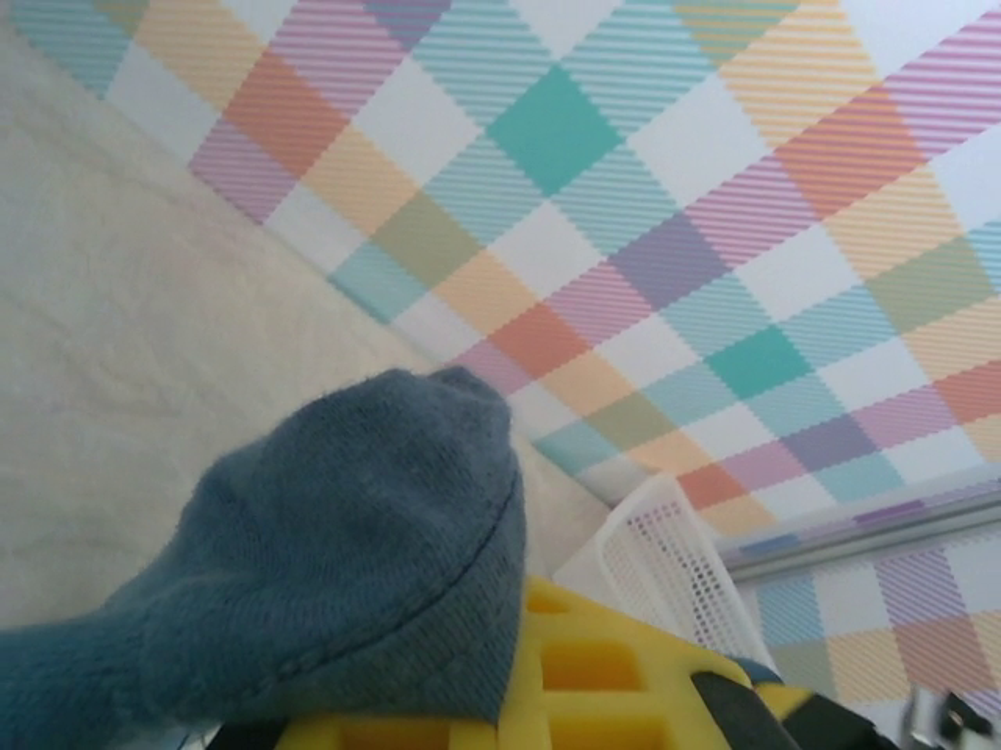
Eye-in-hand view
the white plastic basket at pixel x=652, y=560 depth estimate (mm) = 891
